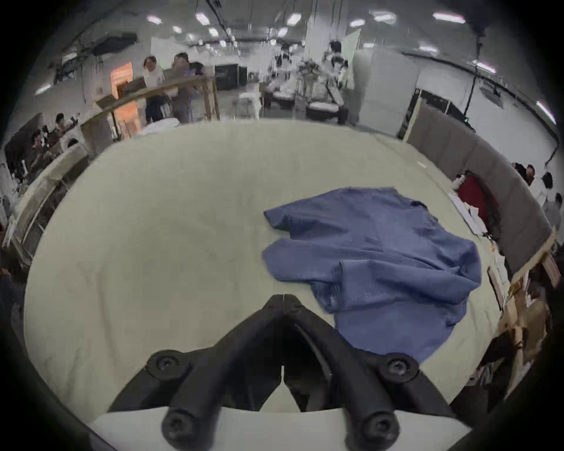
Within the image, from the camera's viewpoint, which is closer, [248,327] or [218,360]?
[218,360]

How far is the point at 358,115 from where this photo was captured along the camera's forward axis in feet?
7.889

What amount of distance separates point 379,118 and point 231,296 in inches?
138.61

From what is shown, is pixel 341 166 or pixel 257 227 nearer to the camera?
pixel 257 227

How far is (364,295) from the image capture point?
0.201 meters

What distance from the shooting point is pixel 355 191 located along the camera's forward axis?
14.13 inches

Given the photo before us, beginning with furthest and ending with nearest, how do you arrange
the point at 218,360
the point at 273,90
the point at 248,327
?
the point at 273,90, the point at 248,327, the point at 218,360

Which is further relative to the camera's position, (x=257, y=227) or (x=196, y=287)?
(x=257, y=227)

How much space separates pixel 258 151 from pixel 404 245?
44.7 centimetres

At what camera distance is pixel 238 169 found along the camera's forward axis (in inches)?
15.31

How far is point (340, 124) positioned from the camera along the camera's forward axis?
7.917 ft

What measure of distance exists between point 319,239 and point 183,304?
8.71 inches

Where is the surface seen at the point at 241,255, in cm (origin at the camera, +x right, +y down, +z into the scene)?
(-6.0, 4.4, 24.1)

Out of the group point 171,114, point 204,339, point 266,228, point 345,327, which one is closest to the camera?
point 204,339

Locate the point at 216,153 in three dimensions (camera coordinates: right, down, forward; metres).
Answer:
(-0.198, -0.217, 0.444)

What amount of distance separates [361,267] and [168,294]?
10.85 inches

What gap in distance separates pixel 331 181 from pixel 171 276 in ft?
1.270

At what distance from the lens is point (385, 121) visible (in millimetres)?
2365

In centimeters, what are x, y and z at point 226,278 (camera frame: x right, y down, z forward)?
(-7.7, 7.2, 21.5)

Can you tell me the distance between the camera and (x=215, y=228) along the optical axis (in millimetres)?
267

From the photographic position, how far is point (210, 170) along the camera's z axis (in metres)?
0.382

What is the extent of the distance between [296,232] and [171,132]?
0.774 meters

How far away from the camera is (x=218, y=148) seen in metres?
0.469
